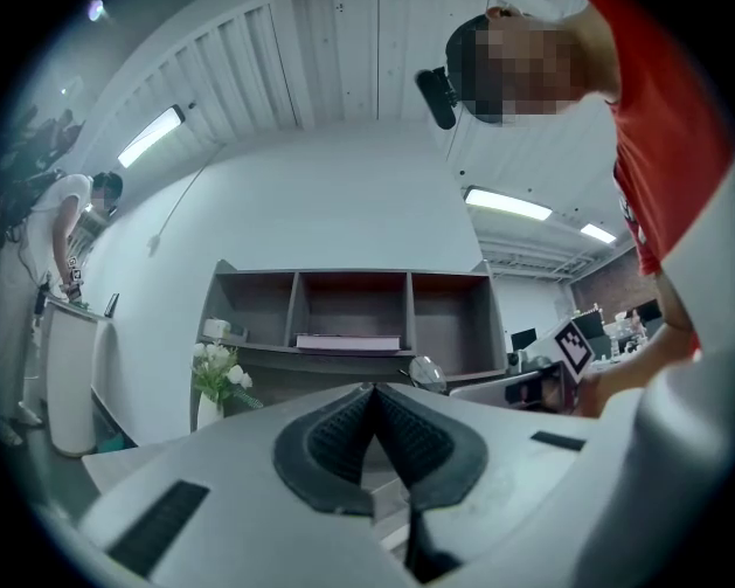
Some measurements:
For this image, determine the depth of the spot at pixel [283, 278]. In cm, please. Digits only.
50.5
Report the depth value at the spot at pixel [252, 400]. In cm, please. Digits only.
33.9
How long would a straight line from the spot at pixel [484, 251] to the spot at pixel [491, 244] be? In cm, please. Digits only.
38.4
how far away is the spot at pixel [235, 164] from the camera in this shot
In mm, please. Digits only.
1004
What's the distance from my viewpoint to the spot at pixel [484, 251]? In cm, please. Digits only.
295.6
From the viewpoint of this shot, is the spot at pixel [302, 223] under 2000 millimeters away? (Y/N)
Y
